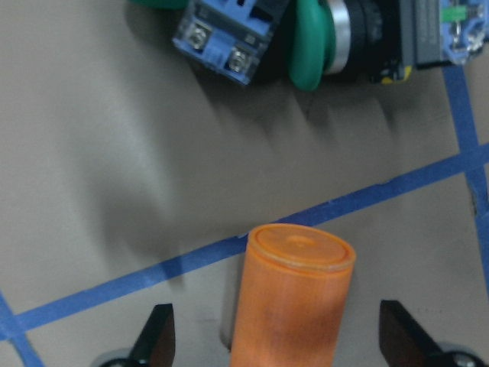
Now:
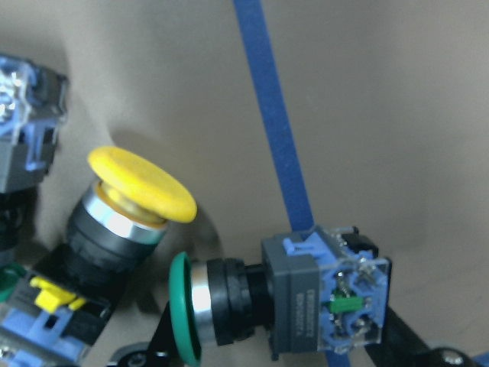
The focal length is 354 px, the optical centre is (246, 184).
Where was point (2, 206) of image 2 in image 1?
out of view
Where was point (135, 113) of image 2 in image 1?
out of view
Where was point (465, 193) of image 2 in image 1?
out of view
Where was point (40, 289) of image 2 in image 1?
out of view
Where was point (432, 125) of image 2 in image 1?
out of view
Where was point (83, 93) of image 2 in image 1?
out of view
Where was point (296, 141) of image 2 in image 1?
out of view
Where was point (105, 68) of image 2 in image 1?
out of view
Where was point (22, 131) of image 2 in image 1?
out of view
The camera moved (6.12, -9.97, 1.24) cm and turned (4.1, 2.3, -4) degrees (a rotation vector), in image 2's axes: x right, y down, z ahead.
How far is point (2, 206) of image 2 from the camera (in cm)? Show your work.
Same point in image 1: out of view, so can't triangulate
Estimated depth ≈ 11.7 cm
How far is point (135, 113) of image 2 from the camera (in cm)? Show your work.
Same point in image 1: out of view, so can't triangulate
Estimated depth ≈ 13.5 cm
